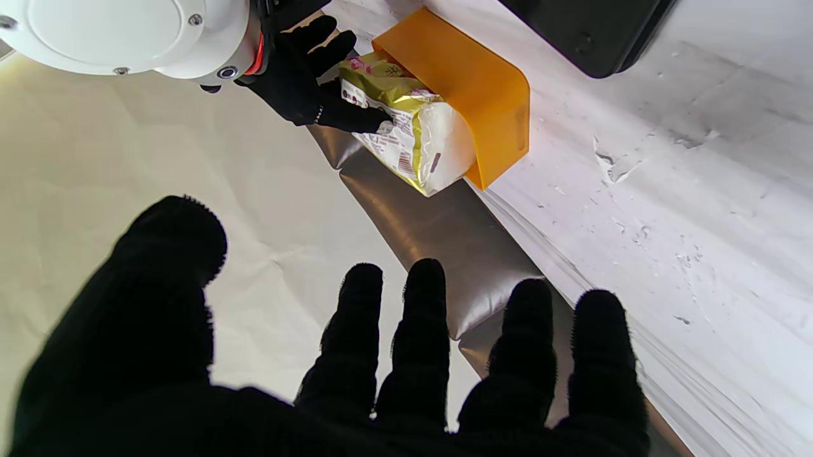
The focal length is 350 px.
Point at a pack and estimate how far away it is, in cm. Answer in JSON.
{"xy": [406, 127], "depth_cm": 30.0}
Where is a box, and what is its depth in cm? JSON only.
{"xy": [470, 83], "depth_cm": 28.1}
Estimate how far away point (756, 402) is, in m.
0.281
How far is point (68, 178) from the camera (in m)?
0.696
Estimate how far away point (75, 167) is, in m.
0.698
